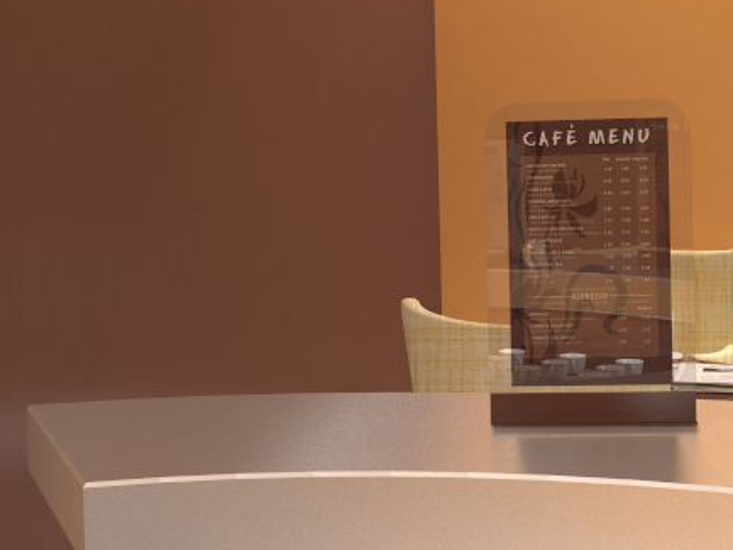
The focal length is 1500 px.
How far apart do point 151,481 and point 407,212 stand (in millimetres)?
5071

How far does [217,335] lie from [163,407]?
3274mm

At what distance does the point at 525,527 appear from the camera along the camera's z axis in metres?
1.71

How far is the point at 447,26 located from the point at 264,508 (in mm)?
5365

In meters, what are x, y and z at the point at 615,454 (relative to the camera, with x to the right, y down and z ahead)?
(0.29, 0.21, 1.81)

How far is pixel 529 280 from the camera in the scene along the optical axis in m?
1.98

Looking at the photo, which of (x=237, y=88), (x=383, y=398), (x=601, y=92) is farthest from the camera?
(x=601, y=92)

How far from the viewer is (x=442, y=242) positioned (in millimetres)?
6998

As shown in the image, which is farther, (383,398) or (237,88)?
(237,88)

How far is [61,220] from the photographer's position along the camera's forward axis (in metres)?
4.43

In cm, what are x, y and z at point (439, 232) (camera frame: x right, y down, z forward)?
(33, -20, 699)

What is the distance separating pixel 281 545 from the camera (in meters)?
1.73

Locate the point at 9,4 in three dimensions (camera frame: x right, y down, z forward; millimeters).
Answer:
(-1004, -763, 4120)

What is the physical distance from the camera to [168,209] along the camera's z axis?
5.06 meters

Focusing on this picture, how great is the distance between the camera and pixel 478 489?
1718mm

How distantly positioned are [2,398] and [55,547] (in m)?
0.56

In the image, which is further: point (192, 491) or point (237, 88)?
point (237, 88)

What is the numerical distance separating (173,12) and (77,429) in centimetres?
329

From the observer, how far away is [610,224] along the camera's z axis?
197 cm

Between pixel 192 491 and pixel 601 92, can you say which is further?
pixel 601 92

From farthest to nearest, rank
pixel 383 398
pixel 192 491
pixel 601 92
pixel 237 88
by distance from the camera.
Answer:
pixel 601 92 → pixel 237 88 → pixel 383 398 → pixel 192 491

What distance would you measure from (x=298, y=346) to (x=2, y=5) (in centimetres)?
225

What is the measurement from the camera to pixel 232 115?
545cm
